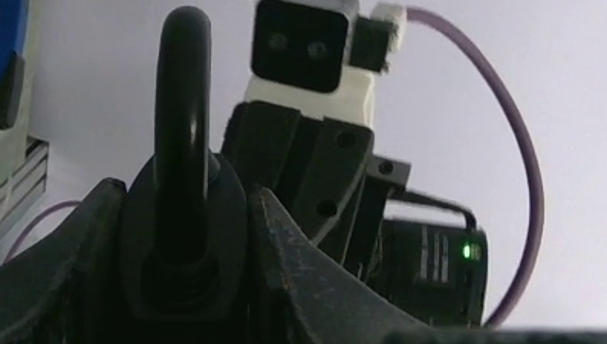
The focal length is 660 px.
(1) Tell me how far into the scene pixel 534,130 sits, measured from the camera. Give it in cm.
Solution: 75.5 centimeters
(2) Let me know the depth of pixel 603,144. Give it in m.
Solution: 0.759 meters
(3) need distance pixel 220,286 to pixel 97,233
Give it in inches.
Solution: 0.9 inches
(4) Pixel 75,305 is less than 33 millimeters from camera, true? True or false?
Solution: false
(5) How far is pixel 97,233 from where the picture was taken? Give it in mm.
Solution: 106 millimeters
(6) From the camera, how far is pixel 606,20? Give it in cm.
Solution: 70.1 centimeters
